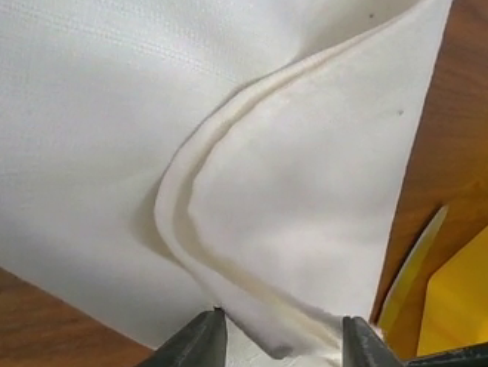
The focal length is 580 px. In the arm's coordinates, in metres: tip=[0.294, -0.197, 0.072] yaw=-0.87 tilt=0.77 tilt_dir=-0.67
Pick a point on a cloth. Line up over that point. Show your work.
Cloth: at (142, 83)
Where the gripper would land: (165, 225)
Offset right in the picture: about 0.005 m (as if seen from straight overhead; perspective puts the point's pixel left of the landing spot)
Offset up in the picture: about 0.043 m
Picture right, in the arm's axes = (cos(yaw), sin(yaw)) = (cos(-0.87), sin(-0.87)) = (0.645, -0.764)
Picture up, in the arm's axes = (-sin(yaw), cos(yaw)) = (0.764, 0.645)
Move = offset right * picture right + offset up * picture up = 0.005 * (0.645, -0.764) + 0.043 * (0.764, 0.645) = (0.036, 0.024) m
Target = tip + move = (0.294, -0.197) + (0.036, 0.024) = (0.330, -0.173) m
Distance to move = sqrt(0.036^2 + 0.024^2) = 0.043 m
Already lined up (within 0.02 m)? 0.043 >= 0.02, so no
